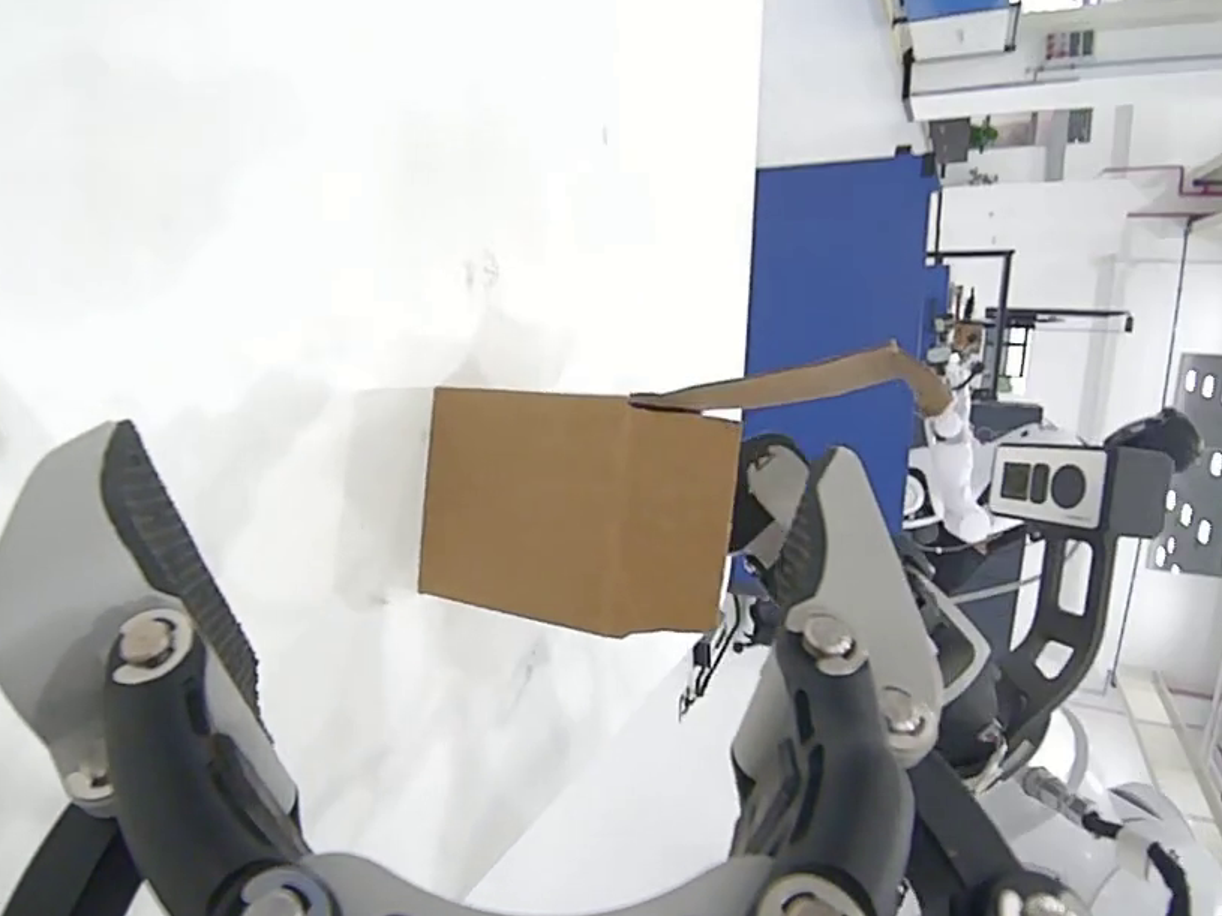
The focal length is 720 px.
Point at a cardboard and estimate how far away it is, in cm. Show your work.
Pixel: (569, 510)
Endpoints: (654, 395), (676, 629)
Span in the image = sqrt((676 - 654)^2 + (629 - 395)^2) = 235 px
Real span ≈ 8.3 cm
Depth = focal length * real span / span in the image = 720 * 8.3 / 235 = 25.4 cm
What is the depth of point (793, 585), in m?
0.103
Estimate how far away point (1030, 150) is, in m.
6.267
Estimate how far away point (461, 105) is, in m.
0.269
